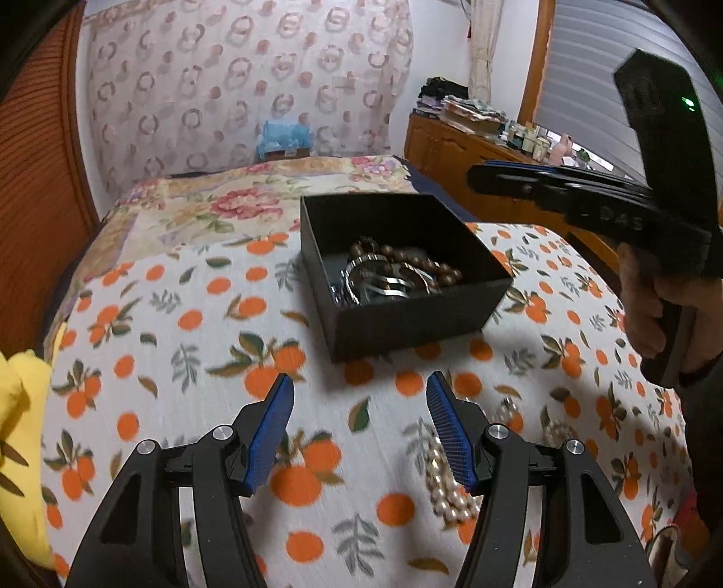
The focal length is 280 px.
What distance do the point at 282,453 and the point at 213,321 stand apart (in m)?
0.112

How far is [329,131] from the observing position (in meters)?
1.715

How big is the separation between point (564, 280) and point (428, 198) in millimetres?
215

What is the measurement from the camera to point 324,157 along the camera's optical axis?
122.9cm

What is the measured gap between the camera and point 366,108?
1.651m

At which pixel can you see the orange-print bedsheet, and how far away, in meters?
(190,325), 0.183 meters

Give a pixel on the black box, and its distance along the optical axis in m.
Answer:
(407, 312), 0.158 m

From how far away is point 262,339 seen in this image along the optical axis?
186 millimetres

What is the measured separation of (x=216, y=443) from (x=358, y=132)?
7.134 ft

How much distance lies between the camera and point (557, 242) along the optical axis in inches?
14.26

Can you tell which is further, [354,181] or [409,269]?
[354,181]

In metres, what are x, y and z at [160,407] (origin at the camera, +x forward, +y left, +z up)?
(0.137, 0.130, -0.064)

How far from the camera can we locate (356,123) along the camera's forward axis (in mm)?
1723

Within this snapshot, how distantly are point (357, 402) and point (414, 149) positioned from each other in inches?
89.29

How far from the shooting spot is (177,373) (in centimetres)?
15.6

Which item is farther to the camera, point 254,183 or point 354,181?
point 354,181

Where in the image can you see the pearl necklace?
(445, 480)

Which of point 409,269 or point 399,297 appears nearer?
point 399,297

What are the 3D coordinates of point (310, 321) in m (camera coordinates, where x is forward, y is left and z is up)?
(0.201, 0.037, -0.010)

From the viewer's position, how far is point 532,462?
6.3cm
